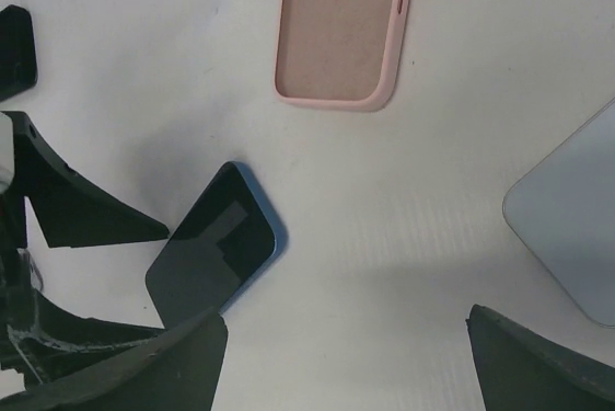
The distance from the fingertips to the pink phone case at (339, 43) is fifteen centimetres.
